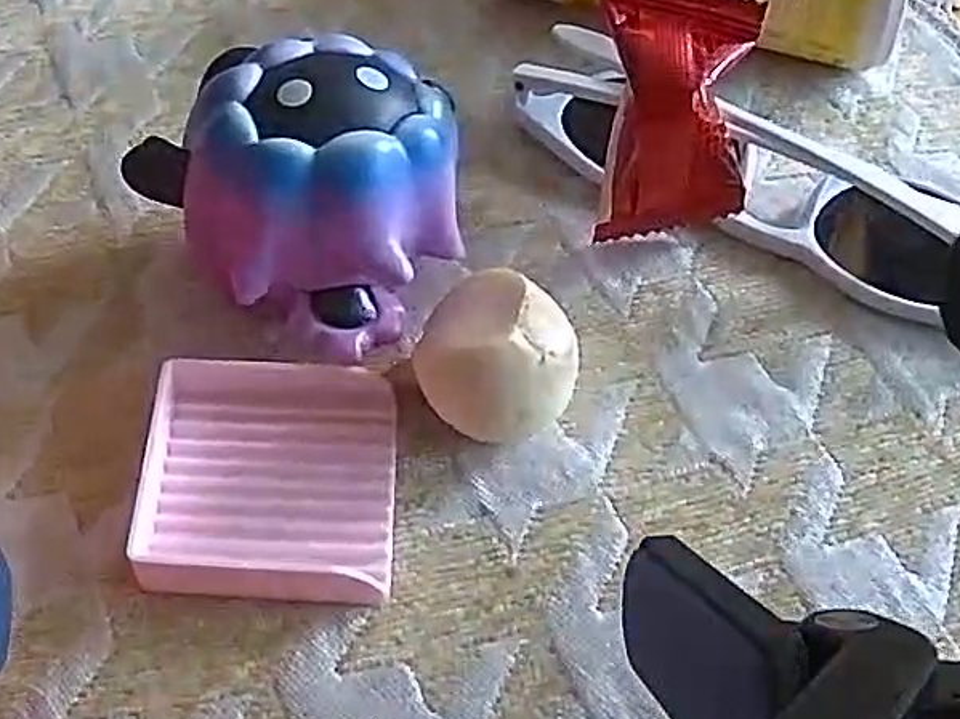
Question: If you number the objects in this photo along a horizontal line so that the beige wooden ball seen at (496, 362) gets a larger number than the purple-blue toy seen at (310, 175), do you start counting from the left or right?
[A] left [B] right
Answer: [A]

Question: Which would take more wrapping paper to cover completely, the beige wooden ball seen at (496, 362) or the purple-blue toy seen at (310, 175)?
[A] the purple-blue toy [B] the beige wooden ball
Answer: [A]

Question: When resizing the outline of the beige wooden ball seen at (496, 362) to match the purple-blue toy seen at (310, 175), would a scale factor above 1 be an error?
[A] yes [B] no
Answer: [B]

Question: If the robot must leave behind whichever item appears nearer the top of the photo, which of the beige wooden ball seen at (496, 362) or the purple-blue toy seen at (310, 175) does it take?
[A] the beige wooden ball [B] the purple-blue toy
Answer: [A]

